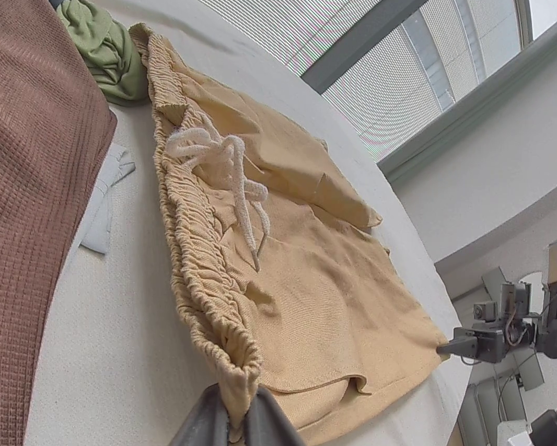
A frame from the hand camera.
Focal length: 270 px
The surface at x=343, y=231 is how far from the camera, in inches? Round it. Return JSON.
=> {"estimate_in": 15}
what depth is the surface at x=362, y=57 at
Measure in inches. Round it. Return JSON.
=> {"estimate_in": 54}
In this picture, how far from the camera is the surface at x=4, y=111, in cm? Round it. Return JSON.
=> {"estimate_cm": 8}
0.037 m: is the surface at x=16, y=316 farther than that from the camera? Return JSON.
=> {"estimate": true}
